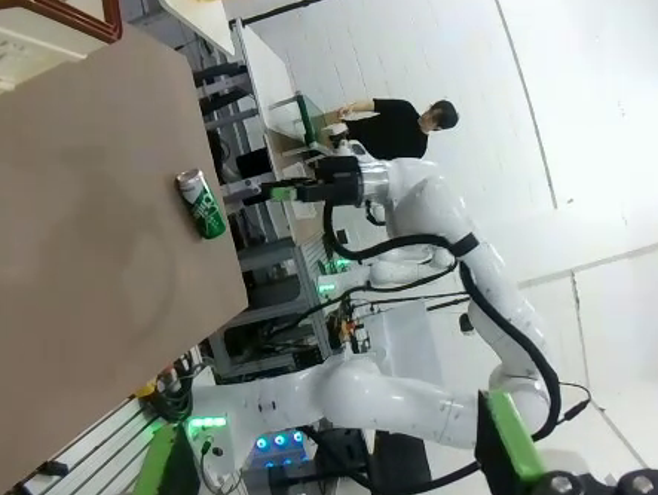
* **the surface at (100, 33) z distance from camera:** 38 cm.
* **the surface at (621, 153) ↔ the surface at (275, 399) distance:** 312 cm.
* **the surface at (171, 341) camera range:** 86 cm.
